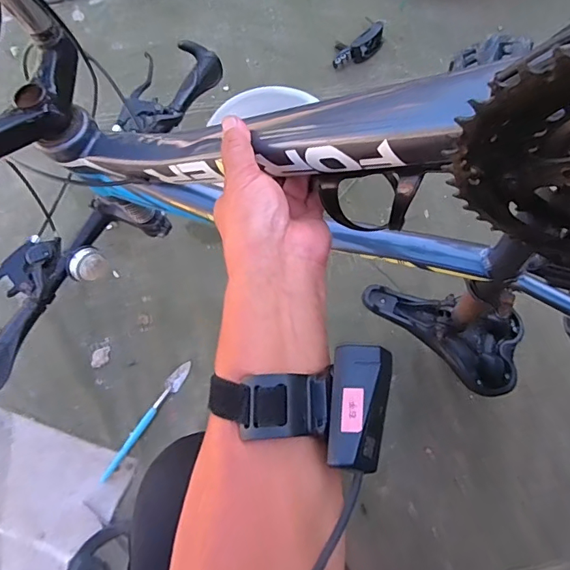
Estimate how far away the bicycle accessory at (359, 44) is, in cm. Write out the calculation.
Endpoints: (332, 62), (383, 34)
Actual span ≈ 12.1 cm
Span in the image = √((383 - 332)² + (62 - 34)²) = 58 px
Focal length ≈ 480 px
Depth = focal length · actual span / span in the image = 480 · 12.1 / 58 = 100.1 cm
